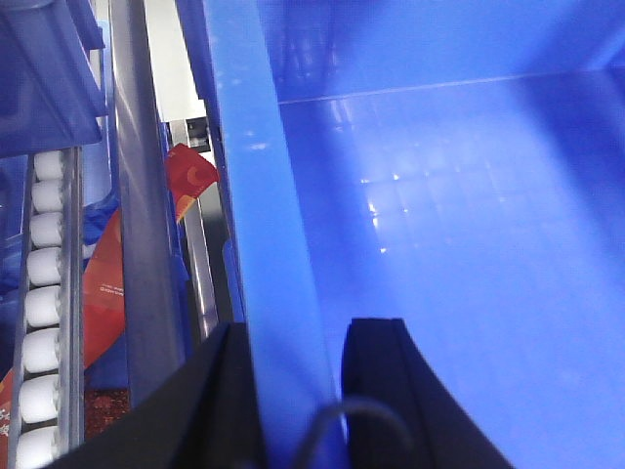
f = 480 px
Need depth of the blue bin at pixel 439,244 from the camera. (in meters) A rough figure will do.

Close to 0.29m.

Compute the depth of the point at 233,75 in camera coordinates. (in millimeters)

Somewhere near 154mm.

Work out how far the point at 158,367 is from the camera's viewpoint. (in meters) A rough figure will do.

0.33m from the camera.

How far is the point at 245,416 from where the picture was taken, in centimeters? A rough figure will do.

It's roughly 8cm from the lens.

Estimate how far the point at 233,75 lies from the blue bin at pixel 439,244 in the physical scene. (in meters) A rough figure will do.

Best guess: 0.18m.

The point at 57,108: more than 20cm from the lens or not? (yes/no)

yes

